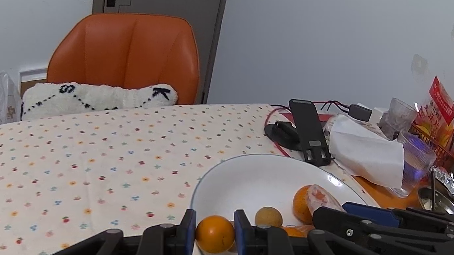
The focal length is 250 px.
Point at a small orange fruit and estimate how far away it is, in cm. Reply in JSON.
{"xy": [214, 232], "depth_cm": 13.2}
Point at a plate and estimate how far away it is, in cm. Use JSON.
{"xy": [249, 183], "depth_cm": 27.7}
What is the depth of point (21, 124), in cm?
32.1
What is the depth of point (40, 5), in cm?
96.4
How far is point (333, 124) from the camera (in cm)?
39.3
